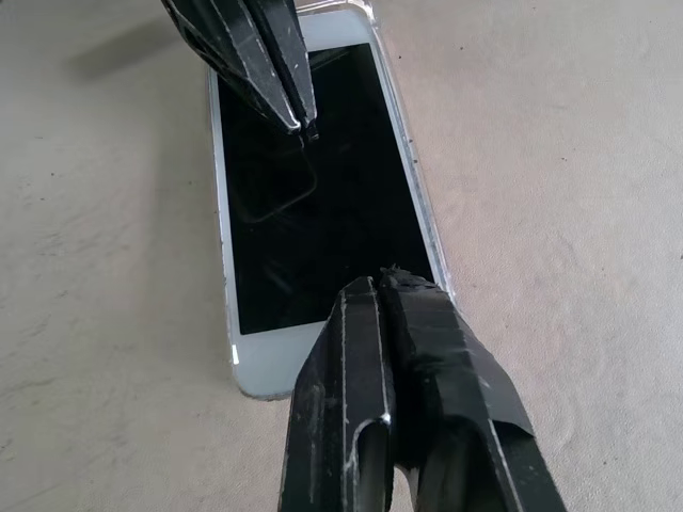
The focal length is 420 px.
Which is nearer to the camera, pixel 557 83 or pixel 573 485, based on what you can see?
pixel 573 485

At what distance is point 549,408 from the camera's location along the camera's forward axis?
0.350 feet

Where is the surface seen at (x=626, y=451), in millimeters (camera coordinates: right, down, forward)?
(72, 48, 103)

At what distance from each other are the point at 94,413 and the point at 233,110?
96 millimetres

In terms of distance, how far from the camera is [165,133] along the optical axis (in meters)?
0.135

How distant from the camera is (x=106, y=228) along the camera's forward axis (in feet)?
0.418

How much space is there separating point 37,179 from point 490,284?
0.469 feet

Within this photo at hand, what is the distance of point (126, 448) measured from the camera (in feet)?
0.355

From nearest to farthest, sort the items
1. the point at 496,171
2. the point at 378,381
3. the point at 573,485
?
the point at 378,381, the point at 573,485, the point at 496,171

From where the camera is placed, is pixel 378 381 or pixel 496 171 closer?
pixel 378 381

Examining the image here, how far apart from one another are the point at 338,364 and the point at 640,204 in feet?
0.356

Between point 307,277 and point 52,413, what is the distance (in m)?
0.077

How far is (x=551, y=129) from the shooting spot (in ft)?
0.422

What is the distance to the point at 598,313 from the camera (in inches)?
4.43

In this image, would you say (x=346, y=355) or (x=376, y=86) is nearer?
(x=346, y=355)

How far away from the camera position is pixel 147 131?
0.136m

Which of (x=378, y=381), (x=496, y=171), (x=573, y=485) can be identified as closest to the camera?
(x=378, y=381)

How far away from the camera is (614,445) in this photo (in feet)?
0.339

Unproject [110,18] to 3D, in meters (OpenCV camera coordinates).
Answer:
(-0.081, -0.085, 0.149)

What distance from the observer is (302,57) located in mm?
111

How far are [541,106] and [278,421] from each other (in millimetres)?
122

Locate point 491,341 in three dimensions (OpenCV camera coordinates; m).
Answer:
(0.042, 0.023, 0.112)

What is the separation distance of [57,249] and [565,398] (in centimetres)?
15.0
